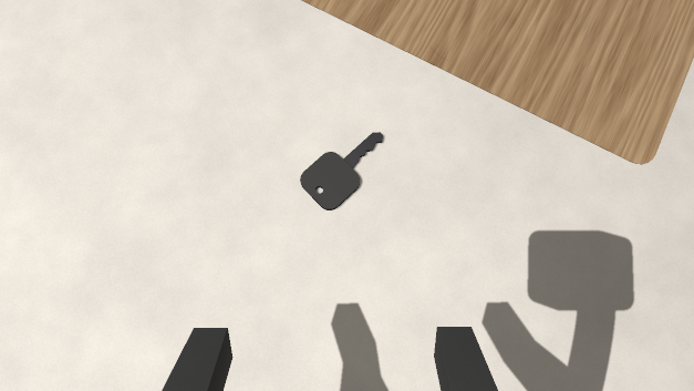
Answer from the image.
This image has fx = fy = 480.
### Depth to the key near [337, 174], please. Reply in plain English.
I'd estimate 247 millimetres.

### What's the straight distance from the point at [90, 388] over to the key near [337, 174]? Reply in plain English.
About 154 millimetres apart.

### How much distance separates the camera from the point at [203, 208]? Reply in plain English.
About 244 millimetres from the camera.

### So how far is the point at [192, 185] from the point at [64, 382]? Reply in plain English.
About 108 millimetres apart.

### What distance separates the point at [26, 113] from the camera? Reply in plain English.
Around 255 millimetres.

### depth of the point at [309, 182]
Reply in plain English.
Roughly 246 millimetres.

